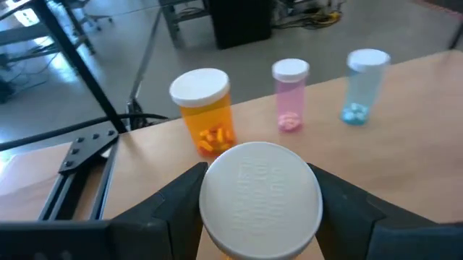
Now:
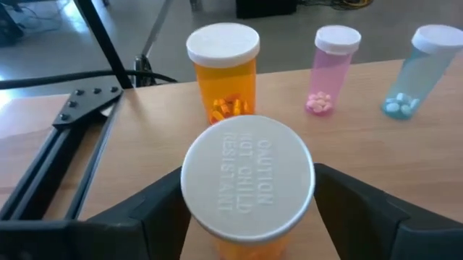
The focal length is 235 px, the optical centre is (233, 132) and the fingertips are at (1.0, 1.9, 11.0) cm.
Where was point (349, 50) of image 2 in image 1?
[300, 78]
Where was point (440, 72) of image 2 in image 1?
[375, 84]
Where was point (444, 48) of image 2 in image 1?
[372, 67]
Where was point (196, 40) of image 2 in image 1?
[177, 86]
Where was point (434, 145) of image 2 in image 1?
[386, 142]
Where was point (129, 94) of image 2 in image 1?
[125, 137]
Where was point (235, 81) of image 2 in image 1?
[215, 114]
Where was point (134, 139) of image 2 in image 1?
[134, 174]
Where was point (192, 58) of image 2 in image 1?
[176, 102]
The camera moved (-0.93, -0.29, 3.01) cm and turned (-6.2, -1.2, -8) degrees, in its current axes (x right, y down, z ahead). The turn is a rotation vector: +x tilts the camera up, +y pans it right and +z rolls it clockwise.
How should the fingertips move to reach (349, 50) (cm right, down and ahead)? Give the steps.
In image 1: (300, 78)
Lens distortion: small
Without the rotation = (300, 78) rotated by (6.2, 1.2, 8) degrees = (316, 61)
Parallax in x = 316 - 349 = -33 px
Pixels from centre = 316 - 233 = 83 px
Depth = (focal length * move right - pixels from centre * move ahead) / parallax = (235 * (-0.93) - 83 * 3.01) / (-33) = (-218.55 - 249.83) / (-33) = -468.38 / (-33) = 14.2 cm
Right of the camera = (x - centre x) * depth / focal length = (349 - 233) * 14.2 / 235 = 7.0 cm
Down from the camera = (y - centre y) * depth / focal length = (50 - 132) * 14.2 / 235 = -5.0 cm
Offset = (right, down, depth) - fingertips = (7.0, -5.0, 14.2) - (1.0, 1.9, 11.0) = (6.0, -6.9, 3.2) cm
If I closed now, would that point be between the fingertips? no
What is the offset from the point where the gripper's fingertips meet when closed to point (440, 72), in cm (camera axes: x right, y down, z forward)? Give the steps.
In image 1: (375, 84)
Lens distortion: small
Without the rotation = (375, 84) rotated by (6.2, 1.2, 8) degrees = (393, 78)
Parallax in x = 393 - 440 = -47 px
Pixels from centre = 393 - 233 = 160 px
Depth = (focal length * move right - pixels from centre * move ahead) / parallax = (235 * (-0.93) - 160 * 3.01) / (-47) = (-218.55 - 481.6) / (-47) = -700.15 / (-47) = 14.9 cm
Right of the camera ≈ 13.3 cm
Down from the camera ≈ -3.8 cm
Offset = (right, down, depth) - fingertips = (13.3, -3.8, 14.9) - (1.0, 1.9, 11.0) = (12.3, -5.7, 3.9) cm
If I closed now, would that point be between the fingertips? no
